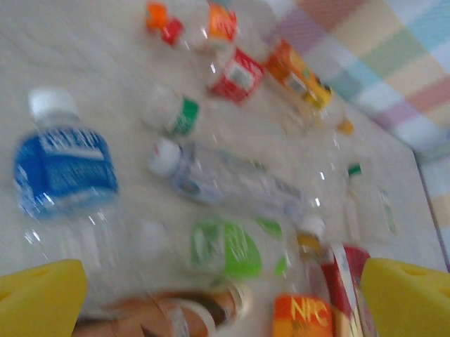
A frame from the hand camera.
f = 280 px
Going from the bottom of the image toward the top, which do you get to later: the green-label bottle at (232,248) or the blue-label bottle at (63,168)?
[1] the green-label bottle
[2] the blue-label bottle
2

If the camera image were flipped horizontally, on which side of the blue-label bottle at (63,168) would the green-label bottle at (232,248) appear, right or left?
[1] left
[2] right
1

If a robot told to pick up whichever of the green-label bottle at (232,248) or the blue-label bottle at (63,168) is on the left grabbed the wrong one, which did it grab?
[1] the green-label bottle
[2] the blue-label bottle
1

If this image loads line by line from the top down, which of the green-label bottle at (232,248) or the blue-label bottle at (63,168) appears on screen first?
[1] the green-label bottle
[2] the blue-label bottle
2

